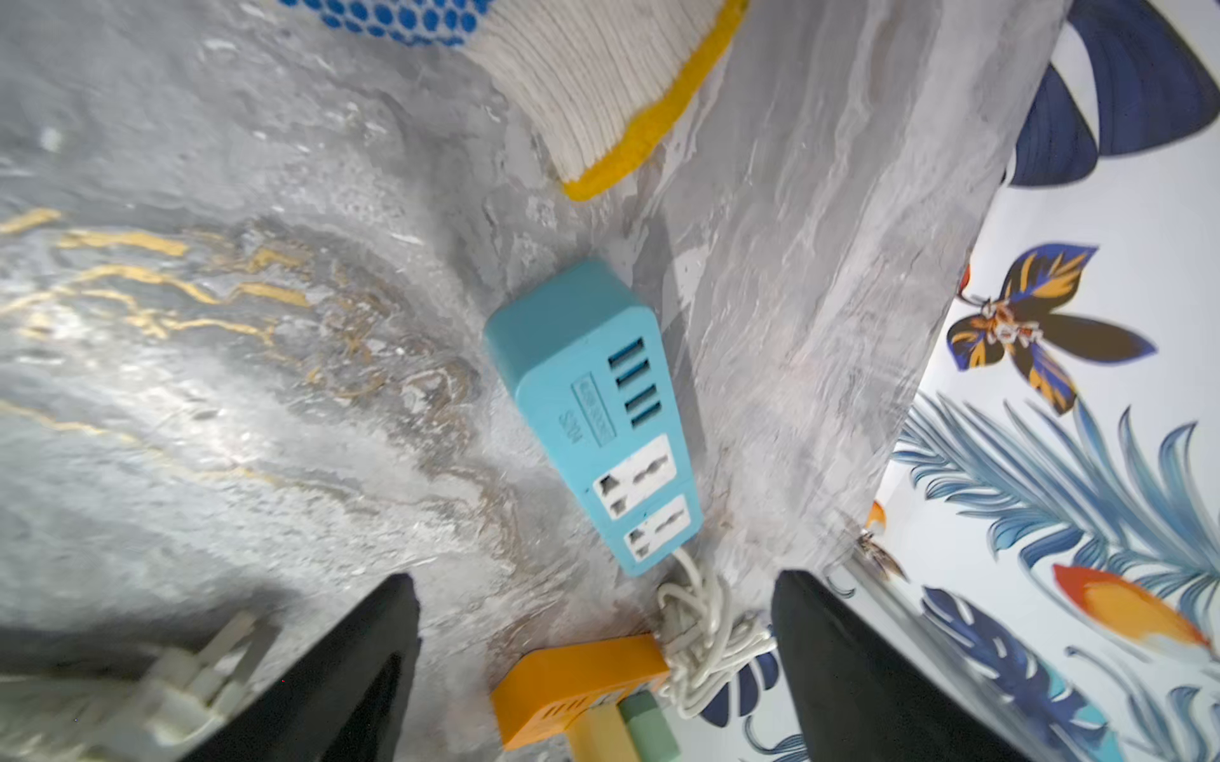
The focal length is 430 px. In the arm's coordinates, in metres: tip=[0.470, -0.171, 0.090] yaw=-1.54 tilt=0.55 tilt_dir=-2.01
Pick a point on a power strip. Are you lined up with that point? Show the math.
Power strip: at (581, 368)
Going straight down, the gripper lands at: (489, 374)
Error right in the picture ≈ 0.022 m
Error up in the picture ≈ 0.017 m
Picture right, in the arm's axes = (cos(yaw), sin(yaw)) = (cos(-1.54), sin(-1.54)) = (0.031, -1.000)
Picture up, in the arm's axes = (-sin(yaw), cos(yaw)) = (1.000, 0.031)
Move = error right × picture right + error up × picture up = 0.022 × (0.031, -1.000) + 0.017 × (1.000, 0.031) = (0.018, -0.021) m
Goal = tip + move = (0.470, -0.171) + (0.018, -0.021) = (0.488, -0.192) m
Distance to move = √(0.018² + (-0.021)²) = 0.028 m
Lined up (within 0.02 m)? 0.028 ≥ 0.02, so no
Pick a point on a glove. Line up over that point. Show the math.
Glove: at (595, 85)
Going straight down, the gripper lands at: (489, 374)
Error right in the picture ≈ 0.039 m
Error up in the picture ≈ 0.080 m
Picture right, in the arm's axes = (cos(yaw), sin(yaw)) = (cos(-1.54), sin(-1.54)) = (0.031, -1.000)
Picture up, in the arm's axes = (-sin(yaw), cos(yaw)) = (1.000, 0.031)
Move = error right × picture right + error up × picture up = 0.039 × (0.031, -1.000) + 0.080 × (1.000, 0.031) = (0.081, -0.037) m
Goal = tip + move = (0.470, -0.171) + (0.081, -0.037) = (0.551, -0.208) m
Distance to move = √(0.081² + (-0.037)²) = 0.089 m
Lined up before the move (within 0.02 m)? 0.089 ≥ 0.02, so no
